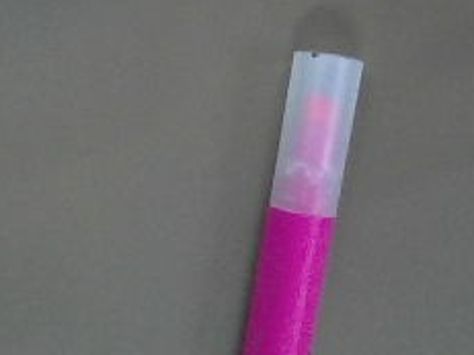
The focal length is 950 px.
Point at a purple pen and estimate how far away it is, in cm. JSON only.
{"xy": [288, 269], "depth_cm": 21.1}
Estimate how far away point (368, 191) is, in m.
0.220
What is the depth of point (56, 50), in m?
0.216
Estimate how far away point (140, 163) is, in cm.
21.9
